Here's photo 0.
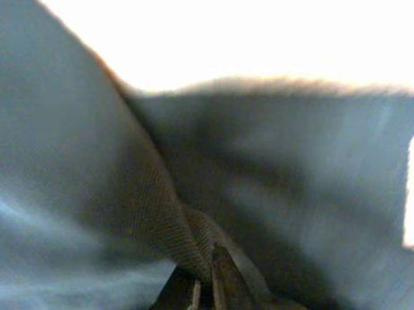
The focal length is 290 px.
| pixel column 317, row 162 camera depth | 12.5 centimeters. |
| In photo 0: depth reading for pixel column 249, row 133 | 12.4 centimeters. |
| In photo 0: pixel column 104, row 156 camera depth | 11.7 centimeters. |
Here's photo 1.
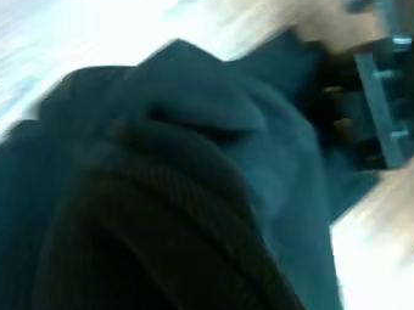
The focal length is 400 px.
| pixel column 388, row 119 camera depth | 19.9 centimeters. |
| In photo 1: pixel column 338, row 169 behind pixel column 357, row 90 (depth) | 4.5 centimeters. |
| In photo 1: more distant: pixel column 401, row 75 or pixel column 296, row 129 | Pixel column 296, row 129. |
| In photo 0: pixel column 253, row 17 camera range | 13.2 centimeters. |
